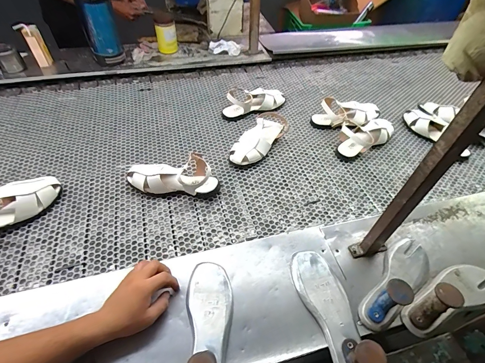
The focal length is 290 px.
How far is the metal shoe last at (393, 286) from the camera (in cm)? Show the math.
Opposite edges: (422, 245), (364, 326)
Actual size ≈ 19.6 cm
Apparent size = √((422 − 364)² + (326 − 245)²) = 100 px
Distance = focal length × actual size ÷ apparent size = 290 × 19.6 ÷ 100 = 56.8 cm
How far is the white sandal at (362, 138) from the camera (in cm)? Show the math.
Opposite edges: (340, 140), (394, 130)
Actual size ≈ 17.6 cm
Apparent size = √((394 − 340)² + (140 − 130)²) = 55 px
Distance = focal length × actual size ÷ apparent size = 290 × 17.6 ÷ 55 = 92.8 cm
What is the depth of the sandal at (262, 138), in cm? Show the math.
Opposite edges: (280, 114), (236, 164)
Actual size ≈ 20.0 cm
Apparent size = √((280 − 236)² + (164 − 114)²) = 67 px
Distance = focal length × actual size ÷ apparent size = 290 × 20.0 ÷ 67 = 86.6 cm
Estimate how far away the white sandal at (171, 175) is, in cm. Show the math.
Opposite edges: (130, 184), (211, 168)
Actual size ≈ 21.8 cm
Apparent size = √((211 − 130)² + (184 − 168)²) = 83 px
Distance = focal length × actual size ÷ apparent size = 290 × 21.8 ÷ 83 = 76.2 cm
